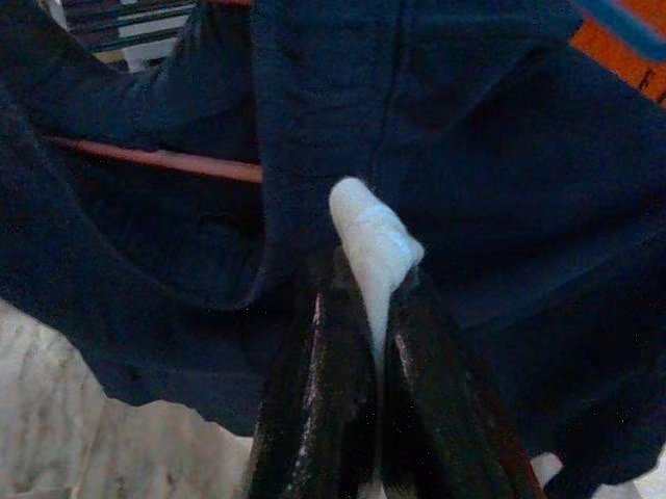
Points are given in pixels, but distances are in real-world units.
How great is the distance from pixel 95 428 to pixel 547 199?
0.85 meters

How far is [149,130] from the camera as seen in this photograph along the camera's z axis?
0.15 meters

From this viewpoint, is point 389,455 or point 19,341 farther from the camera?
point 19,341

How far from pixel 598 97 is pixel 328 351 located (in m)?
0.10

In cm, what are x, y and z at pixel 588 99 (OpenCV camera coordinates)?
(6.2, -3.7, 10.5)

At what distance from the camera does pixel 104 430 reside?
0.73 metres

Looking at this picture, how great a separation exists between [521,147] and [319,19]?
63 mm

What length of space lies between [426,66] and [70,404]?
2.942 feet

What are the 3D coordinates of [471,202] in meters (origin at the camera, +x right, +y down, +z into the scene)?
(0.038, -0.013, 0.120)

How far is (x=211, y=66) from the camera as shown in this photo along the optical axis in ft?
0.42

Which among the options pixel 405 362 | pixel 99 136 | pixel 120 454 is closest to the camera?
pixel 405 362

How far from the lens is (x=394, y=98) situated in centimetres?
10.1

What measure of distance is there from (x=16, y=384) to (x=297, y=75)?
37.54 inches

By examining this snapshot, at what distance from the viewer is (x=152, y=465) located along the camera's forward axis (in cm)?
69.7

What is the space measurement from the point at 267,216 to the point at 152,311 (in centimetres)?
8.3

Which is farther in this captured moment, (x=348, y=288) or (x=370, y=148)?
(x=370, y=148)

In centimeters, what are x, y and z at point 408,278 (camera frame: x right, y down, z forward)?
(1.2, 0.5, 7.1)

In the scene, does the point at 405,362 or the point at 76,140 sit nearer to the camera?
the point at 405,362

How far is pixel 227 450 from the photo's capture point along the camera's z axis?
70.8 centimetres

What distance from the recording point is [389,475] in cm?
6.8

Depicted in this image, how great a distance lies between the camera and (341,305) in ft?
0.22

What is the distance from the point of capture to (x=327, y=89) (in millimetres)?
98

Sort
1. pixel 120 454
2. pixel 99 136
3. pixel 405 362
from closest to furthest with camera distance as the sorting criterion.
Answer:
pixel 405 362 < pixel 99 136 < pixel 120 454
